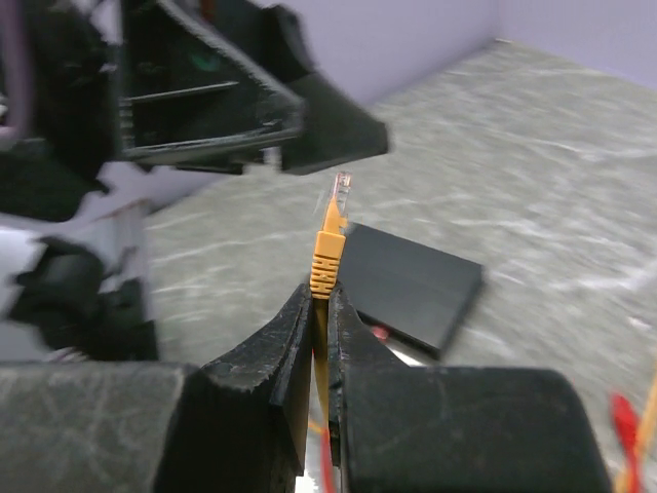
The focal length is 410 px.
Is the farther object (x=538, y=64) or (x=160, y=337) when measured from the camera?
(x=538, y=64)

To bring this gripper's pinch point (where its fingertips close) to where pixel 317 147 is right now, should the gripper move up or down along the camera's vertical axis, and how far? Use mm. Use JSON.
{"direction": "up", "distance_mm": 72}

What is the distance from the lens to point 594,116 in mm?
522

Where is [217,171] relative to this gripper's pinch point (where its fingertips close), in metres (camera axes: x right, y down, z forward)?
(-0.058, -0.057, 0.066)

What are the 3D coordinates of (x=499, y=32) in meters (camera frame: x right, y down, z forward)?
(0.302, -0.392, 0.741)

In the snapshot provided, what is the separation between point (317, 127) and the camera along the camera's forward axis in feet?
0.73

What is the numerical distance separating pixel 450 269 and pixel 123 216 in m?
0.54

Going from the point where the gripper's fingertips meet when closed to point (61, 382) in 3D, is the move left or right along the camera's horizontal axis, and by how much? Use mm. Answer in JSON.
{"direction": "left", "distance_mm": 18}

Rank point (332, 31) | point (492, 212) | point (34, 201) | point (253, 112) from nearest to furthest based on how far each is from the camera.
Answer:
point (253, 112)
point (34, 201)
point (492, 212)
point (332, 31)

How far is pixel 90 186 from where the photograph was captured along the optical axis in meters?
0.27

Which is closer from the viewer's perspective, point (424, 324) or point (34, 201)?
point (34, 201)

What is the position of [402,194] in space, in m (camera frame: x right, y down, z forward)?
(0.085, -0.064, 0.520)

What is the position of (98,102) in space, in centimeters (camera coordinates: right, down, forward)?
(-14.3, -8.5, 24.0)

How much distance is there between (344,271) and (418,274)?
0.08 metres

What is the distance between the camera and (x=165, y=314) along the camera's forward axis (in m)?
0.49

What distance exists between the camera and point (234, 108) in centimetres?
15.7

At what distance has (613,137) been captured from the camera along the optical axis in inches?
19.24

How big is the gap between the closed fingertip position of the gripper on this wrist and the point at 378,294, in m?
0.26

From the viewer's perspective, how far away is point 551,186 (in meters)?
0.46

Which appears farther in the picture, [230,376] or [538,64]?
[538,64]

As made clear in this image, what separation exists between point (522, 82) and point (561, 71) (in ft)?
0.19

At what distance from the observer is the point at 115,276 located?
1.845 feet

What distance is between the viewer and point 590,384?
1.038 feet

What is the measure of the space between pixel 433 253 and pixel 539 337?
123 millimetres

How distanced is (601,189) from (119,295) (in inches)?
23.22

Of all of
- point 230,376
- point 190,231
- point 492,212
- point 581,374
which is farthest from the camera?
point 190,231

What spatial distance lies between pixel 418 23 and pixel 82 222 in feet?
2.15
